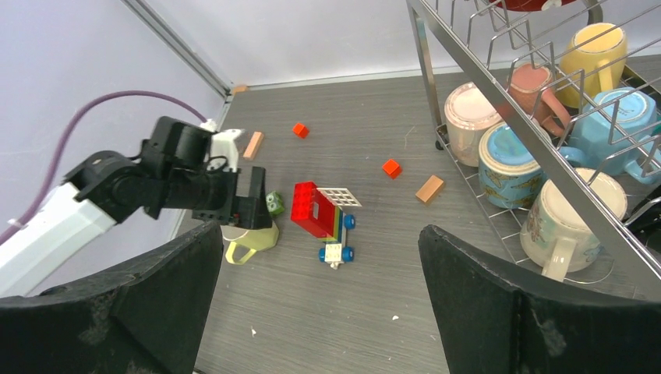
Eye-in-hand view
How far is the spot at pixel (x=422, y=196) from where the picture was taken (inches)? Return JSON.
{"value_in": 23.7}
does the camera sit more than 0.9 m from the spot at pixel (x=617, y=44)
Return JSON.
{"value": false}
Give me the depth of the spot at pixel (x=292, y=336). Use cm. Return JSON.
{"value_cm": 61.9}
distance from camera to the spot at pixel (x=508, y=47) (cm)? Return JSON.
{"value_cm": 65.5}
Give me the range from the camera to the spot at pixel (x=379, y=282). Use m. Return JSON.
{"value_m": 0.594}
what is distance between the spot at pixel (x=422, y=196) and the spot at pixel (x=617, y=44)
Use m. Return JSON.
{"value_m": 0.334}
